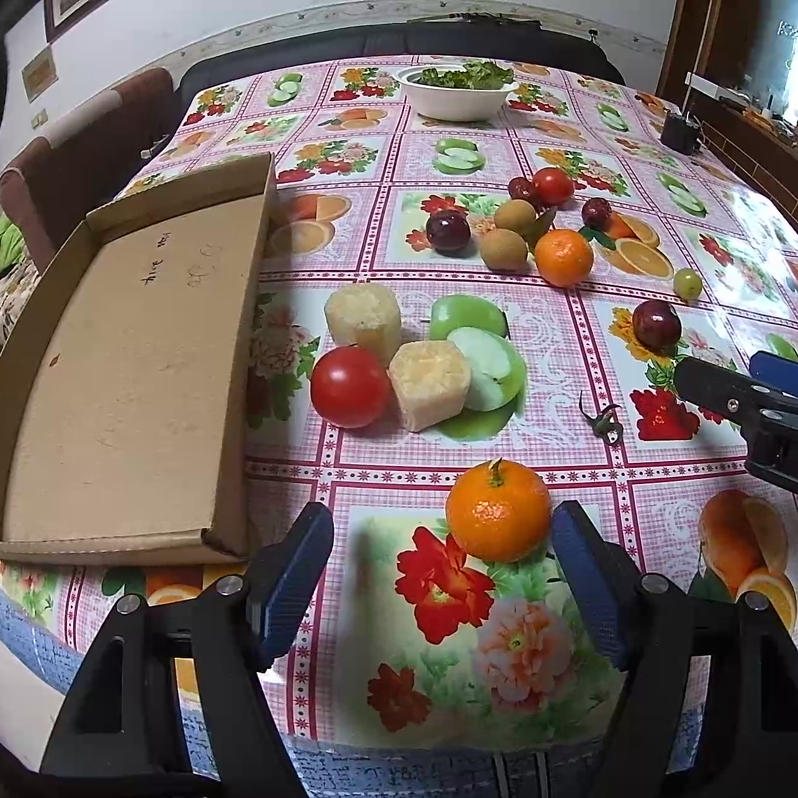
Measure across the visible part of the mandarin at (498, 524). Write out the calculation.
Real size ≈ 3.4 cm
Opposite edges: (498, 459), (498, 563)
Size in the image = 563 - 459 = 104 px
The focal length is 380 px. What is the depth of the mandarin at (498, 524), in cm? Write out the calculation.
Depth = focal length · real size / size in the image = 380 · 3.4 / 104 = 12.4 cm
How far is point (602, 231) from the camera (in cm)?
25.1
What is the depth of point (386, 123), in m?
0.349
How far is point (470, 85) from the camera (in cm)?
33.1
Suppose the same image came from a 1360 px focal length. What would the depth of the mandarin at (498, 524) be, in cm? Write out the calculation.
Depth = focal length · real size / size in the image = 1360 · 3.4 / 104 = 44.5 cm
